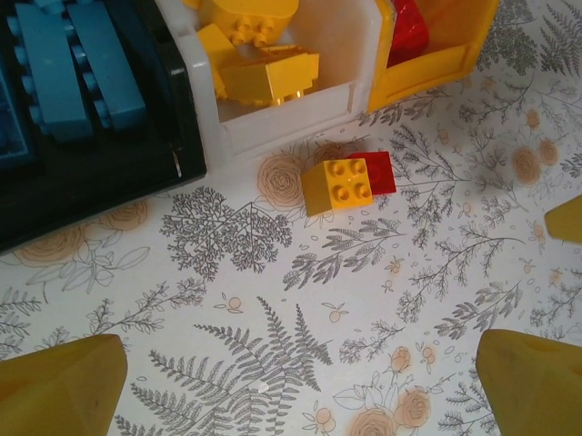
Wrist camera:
<question>Between the orange-yellow bin at 426,73 and the yellow brick at 339,183, what's the distance?
(A) 0.249 m (B) 0.509 m (C) 0.060 m (D) 0.122 m</question>
<answer>D</answer>
<question>Is the red brick at 380,172 less than 0.1 m away from where the picture was taken?
(A) Yes (B) No</question>
<answer>B</answer>
<question>am i right that the white bin at 283,123 is further from camera than the black bin at 90,195
(A) No (B) Yes</question>
<answer>B</answer>
<question>How far from the camera would you say the tabletop at 273,301 is?
(A) 0.469 m (B) 1.795 m (C) 0.918 m (D) 0.240 m</question>
<answer>D</answer>
<question>Let me know the depth of the blue bricks at 82,63.
(A) 1.779 m (B) 0.190 m (C) 0.401 m (D) 0.845 m</question>
<answer>B</answer>
<question>Could you estimate how far the spot at 404,352 is from the camera?
(A) 0.272 m (B) 0.160 m</question>
<answer>A</answer>
<question>Report the depth value at the spot at 62,353.
(A) 0.079 m (B) 0.161 m (C) 0.113 m</question>
<answer>A</answer>
<question>Distance of the orange-yellow bin at 426,73 from camera < 0.4 m?
(A) Yes (B) No</question>
<answer>A</answer>
